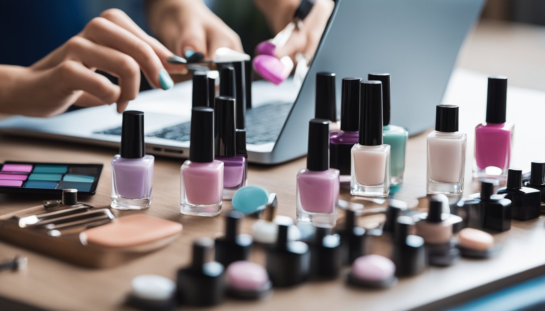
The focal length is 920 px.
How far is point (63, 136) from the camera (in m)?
0.850
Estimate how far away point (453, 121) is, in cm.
68.2
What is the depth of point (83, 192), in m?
0.681
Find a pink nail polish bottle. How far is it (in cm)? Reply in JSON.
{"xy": [318, 179], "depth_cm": 62.3}
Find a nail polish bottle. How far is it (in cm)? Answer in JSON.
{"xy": [370, 147], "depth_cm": 67.6}
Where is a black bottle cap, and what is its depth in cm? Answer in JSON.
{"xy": [370, 113], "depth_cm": 66.8}
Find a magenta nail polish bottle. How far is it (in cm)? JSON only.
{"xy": [201, 169], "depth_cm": 63.4}
